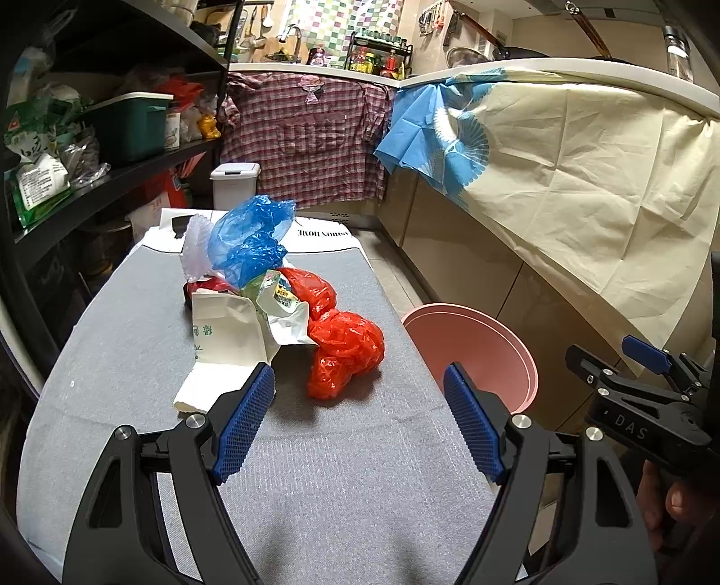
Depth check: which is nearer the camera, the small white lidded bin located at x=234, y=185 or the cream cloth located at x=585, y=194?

The cream cloth, it seems.

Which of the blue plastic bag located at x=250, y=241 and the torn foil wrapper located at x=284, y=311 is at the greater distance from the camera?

It would be the blue plastic bag.

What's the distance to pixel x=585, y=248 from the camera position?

320mm from the camera.

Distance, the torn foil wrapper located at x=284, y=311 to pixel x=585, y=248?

Close to 431mm.

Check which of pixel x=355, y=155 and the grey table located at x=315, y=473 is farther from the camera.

I think pixel x=355, y=155.

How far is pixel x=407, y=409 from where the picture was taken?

Its depth is about 250mm.

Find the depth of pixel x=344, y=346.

Estimated at 248mm.

